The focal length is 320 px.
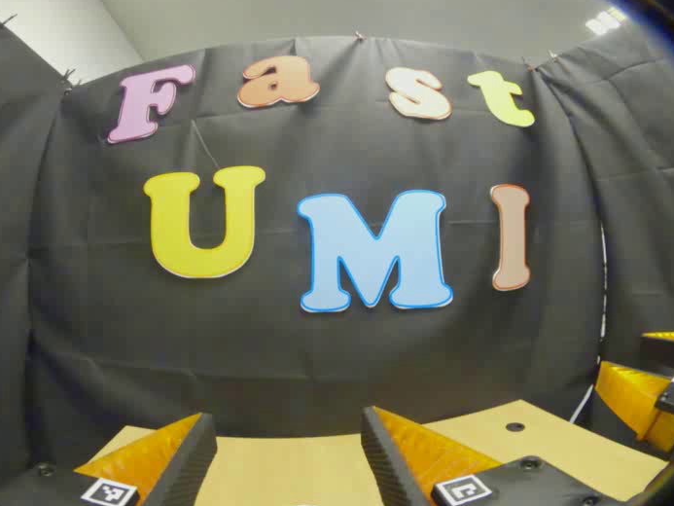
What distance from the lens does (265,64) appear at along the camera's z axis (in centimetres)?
87.2

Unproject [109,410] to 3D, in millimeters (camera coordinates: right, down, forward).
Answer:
(-734, 591, 697)

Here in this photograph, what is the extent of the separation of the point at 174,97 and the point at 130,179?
0.367 metres

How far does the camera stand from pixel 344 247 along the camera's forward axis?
81.4 centimetres

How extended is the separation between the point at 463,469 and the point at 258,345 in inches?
31.14

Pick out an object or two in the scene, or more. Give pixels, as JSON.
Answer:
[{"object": "wooden desktop", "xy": [543, 447]}]

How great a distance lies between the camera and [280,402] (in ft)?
2.569

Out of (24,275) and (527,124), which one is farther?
(527,124)

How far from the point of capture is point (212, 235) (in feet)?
2.685

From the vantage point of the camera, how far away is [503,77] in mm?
947

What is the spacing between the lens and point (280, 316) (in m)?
0.815

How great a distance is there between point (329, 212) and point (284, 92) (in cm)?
48.8

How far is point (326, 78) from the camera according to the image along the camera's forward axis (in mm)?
883

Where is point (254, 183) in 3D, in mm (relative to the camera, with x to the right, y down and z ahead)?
(-227, -225, 834)

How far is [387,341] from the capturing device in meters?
0.830

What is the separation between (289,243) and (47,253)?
870mm
